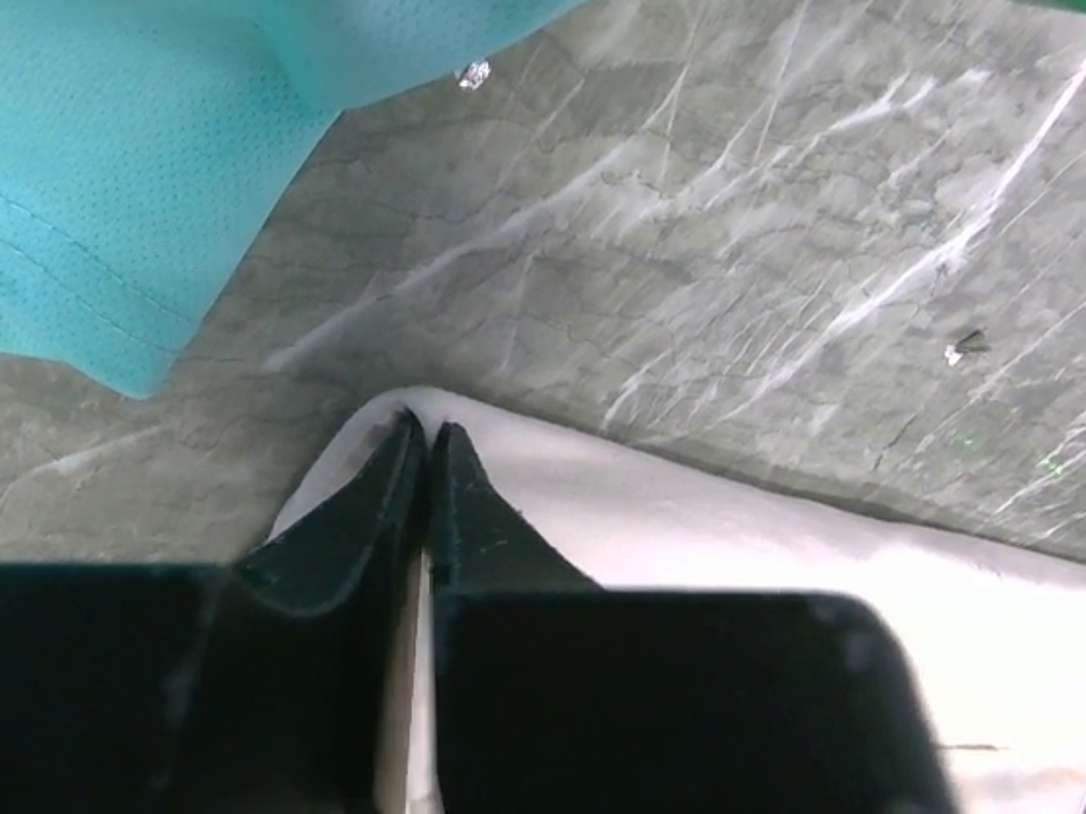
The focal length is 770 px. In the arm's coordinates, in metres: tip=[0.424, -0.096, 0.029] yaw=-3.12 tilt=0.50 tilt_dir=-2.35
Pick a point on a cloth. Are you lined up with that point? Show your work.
Cloth: at (95, 63)
Spot straight below the gripper: (409, 396)
Error right in the image ≈ -0.045 m
Error up in the image ≈ 0.072 m
Image right, in the arm's axes = (cos(yaw), sin(yaw)) = (cos(-3.12), sin(-3.12)) = (-1.000, -0.022)
Image up, in the arm's axes = (-sin(yaw), cos(yaw)) = (0.022, -1.000)
Move = error right · image right + error up · image up = -0.045 · (-1.000, -0.022) + 0.072 · (0.022, -1.000) = (0.047, -0.071) m
New position = tip + move = (0.424, -0.096) + (0.047, -0.071) = (0.471, -0.167) m
Length of the move = √(0.047² + (-0.071)²) = 0.085 m
Lined up (within 0.02 m)? 0.085 ≥ 0.02, so no
